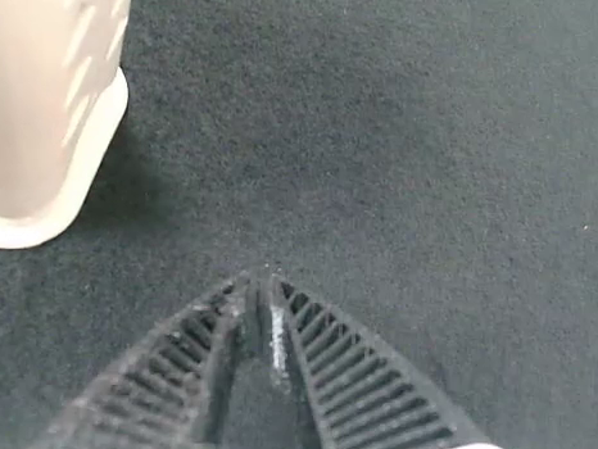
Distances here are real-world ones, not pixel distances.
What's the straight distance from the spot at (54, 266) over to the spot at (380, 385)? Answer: 5.4 inches
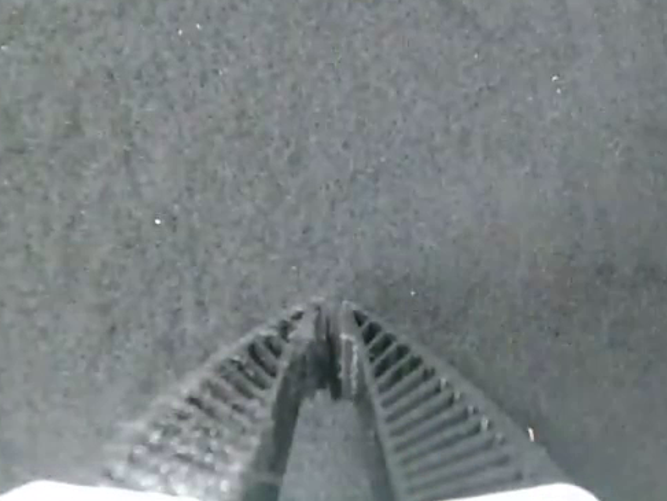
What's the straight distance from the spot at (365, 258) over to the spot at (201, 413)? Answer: 3.4 inches
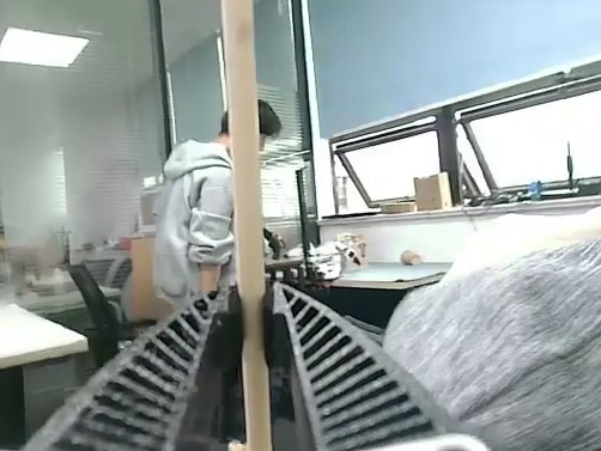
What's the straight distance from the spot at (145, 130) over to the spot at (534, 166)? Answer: 70.3 inches
